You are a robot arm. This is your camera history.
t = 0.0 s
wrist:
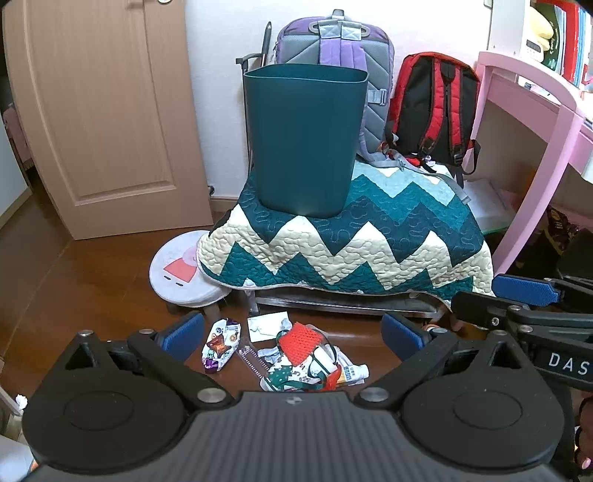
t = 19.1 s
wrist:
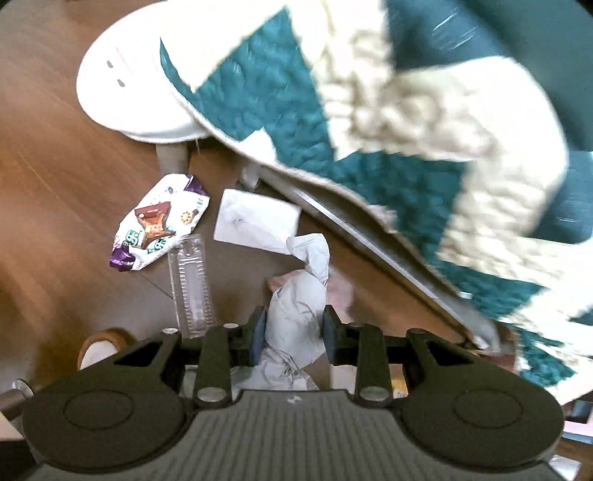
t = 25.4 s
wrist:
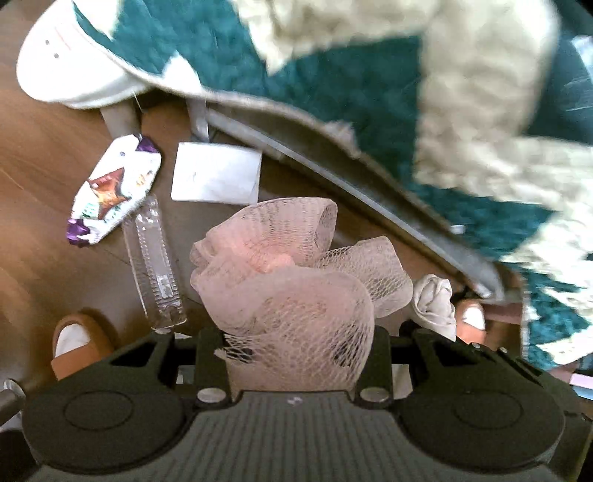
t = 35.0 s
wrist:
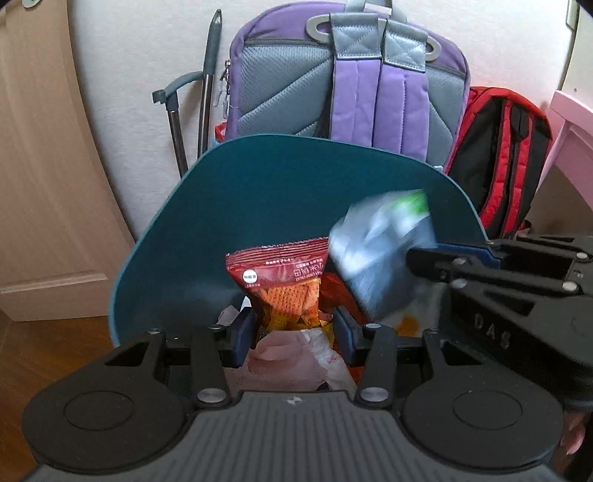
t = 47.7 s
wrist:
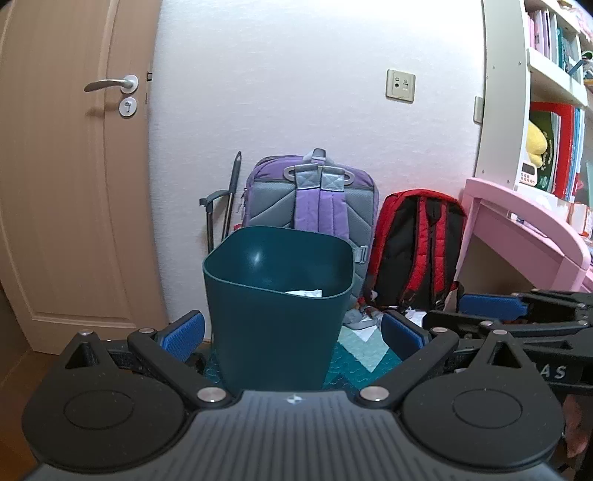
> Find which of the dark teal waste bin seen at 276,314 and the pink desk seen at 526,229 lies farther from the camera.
pink desk
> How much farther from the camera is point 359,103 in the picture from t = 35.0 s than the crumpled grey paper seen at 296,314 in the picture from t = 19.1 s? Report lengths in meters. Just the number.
0.125
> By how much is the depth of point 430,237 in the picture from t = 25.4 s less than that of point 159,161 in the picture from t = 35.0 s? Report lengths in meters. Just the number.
0.187
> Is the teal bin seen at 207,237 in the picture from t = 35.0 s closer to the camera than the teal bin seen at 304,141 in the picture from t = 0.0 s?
yep
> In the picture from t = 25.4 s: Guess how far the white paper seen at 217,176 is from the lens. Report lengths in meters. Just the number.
0.373
